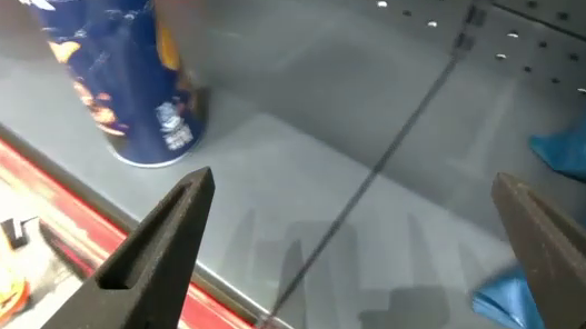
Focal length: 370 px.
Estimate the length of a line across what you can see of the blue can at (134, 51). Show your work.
True size ~ 6.1 cm
Edge pixels: (74, 89), (168, 31)
Size in the image = sqrt((168 - 74)**2 + (89 - 31)**2) = 110 px
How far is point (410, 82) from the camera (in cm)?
34.6
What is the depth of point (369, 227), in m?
0.257
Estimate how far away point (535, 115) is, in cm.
33.4
